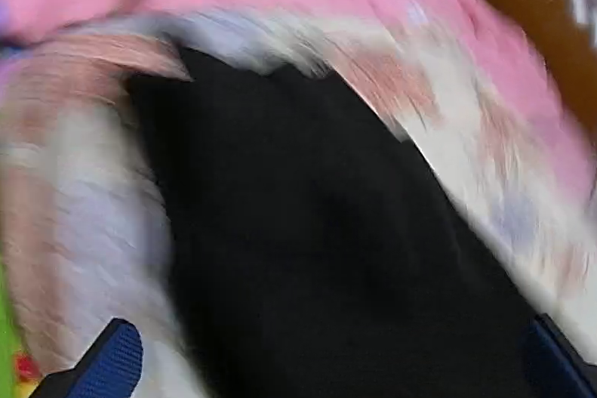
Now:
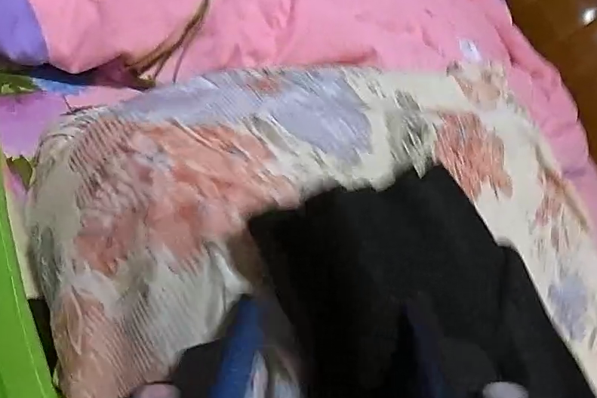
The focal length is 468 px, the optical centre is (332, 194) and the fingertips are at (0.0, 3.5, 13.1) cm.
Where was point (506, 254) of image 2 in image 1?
[403, 147]
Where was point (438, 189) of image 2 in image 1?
[322, 85]
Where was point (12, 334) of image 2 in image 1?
out of view
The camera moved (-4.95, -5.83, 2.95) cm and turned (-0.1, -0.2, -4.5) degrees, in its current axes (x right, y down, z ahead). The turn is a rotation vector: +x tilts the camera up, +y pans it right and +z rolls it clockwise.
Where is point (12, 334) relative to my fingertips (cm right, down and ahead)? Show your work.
Same point in image 1: out of view, so can't triangulate
Estimated depth ≈ 15.7 cm
Right of the camera ≈ -13.5 cm
Down from the camera ≈ 5.9 cm
From the fingertips = (right, down, depth) - fingertips = (-13.5, 5.9, 15.7) - (0.0, 3.5, 13.1) = (-13.5, 2.4, 2.6) cm
Would the fingertips close on that exact spot? no
